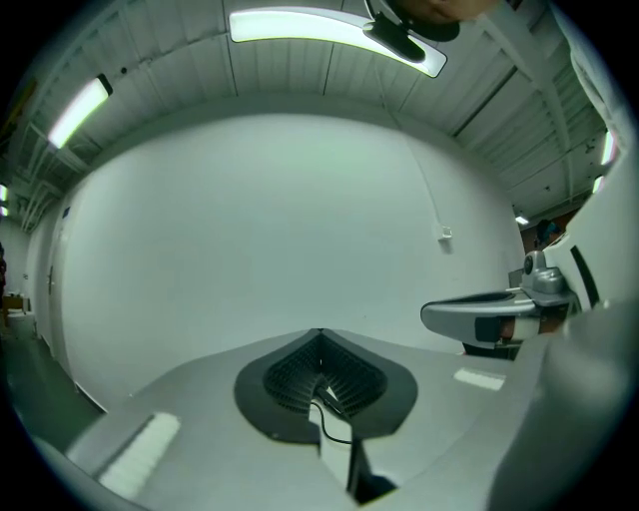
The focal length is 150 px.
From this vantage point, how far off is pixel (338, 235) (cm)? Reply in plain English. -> Its depth is about 57.5 cm.
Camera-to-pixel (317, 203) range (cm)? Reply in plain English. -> I'd say 59.0 cm.
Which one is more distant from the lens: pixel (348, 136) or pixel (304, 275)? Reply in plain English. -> Pixel (348, 136) is more distant.
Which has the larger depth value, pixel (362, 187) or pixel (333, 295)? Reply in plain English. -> Pixel (362, 187) is further away.
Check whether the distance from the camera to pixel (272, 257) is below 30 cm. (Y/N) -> N
